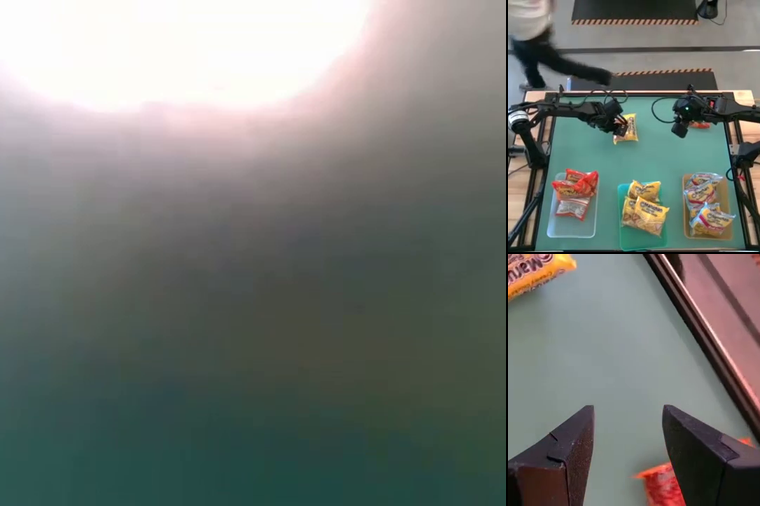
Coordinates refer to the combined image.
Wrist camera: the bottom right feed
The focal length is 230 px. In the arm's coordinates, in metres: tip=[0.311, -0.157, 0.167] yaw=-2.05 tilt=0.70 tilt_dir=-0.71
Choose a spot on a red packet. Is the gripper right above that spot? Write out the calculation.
Red packet: at (658, 481)
Spot straight below the gripper: (594, 440)
Gap right in the picture ≈ 0.069 m
Gap up in the picture ≈ -0.045 m
Picture right, in the arm's axes = (cos(yaw), sin(yaw)) = (cos(-2.05), sin(-2.05)) = (-0.461, -0.887)
Picture up, in the arm's axes = (-sin(yaw), cos(yaw)) = (0.887, -0.461)
Move = gap right × picture right + gap up × picture up = 0.069 × (-0.461, -0.887) + (-0.045) × (0.887, -0.461) = (-0.072, -0.040) m
Target = tip + move = (0.311, -0.157) + (-0.072, -0.040) = (0.239, -0.197) m
Distance to move = √((-0.072)² + (-0.040)²) = 0.082 m
Lined up (within 0.02 m)? 0.082 ≥ 0.02, so no
